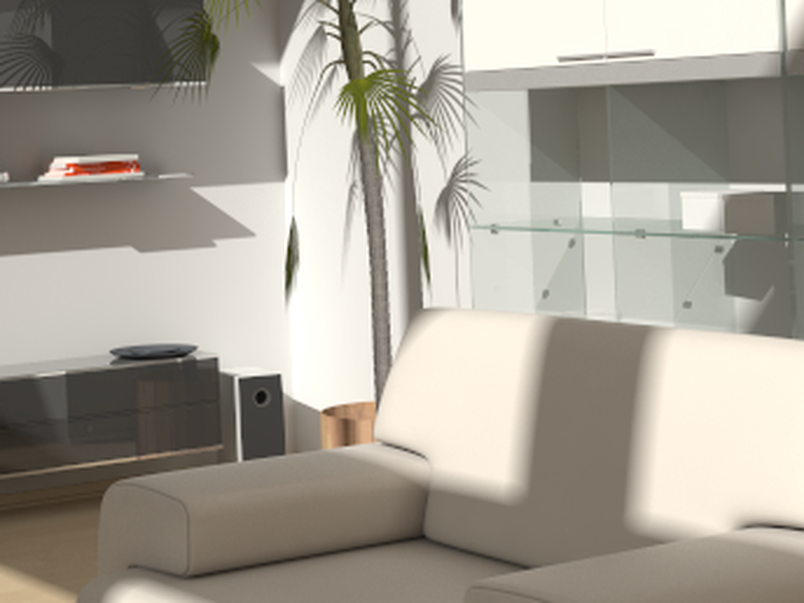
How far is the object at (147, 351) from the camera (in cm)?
686.7
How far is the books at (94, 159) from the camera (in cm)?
679.6
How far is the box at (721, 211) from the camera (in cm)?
513.4
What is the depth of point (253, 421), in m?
6.944
